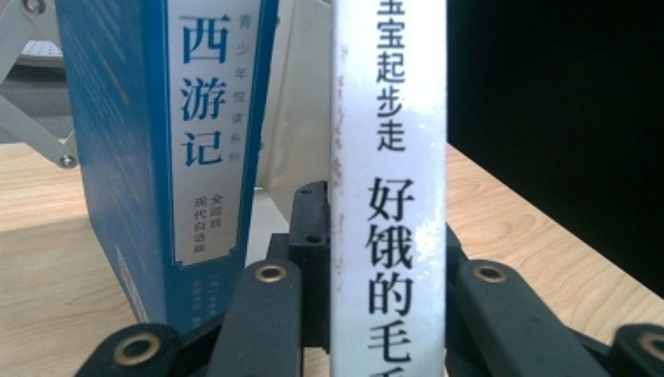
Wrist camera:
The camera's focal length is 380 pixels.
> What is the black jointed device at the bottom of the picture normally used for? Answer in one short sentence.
It is used for gripping and holding objects.
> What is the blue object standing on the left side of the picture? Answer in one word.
Book
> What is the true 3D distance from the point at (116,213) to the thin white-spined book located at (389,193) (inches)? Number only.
6.0
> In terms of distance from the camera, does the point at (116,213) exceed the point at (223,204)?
Yes
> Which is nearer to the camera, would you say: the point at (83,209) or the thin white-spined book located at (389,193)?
thin white-spined book located at (389,193)
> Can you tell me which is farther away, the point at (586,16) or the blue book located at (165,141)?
point at (586,16)
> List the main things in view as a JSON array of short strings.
["blue book", "white-spined book", "black gripper", "wooden table"]
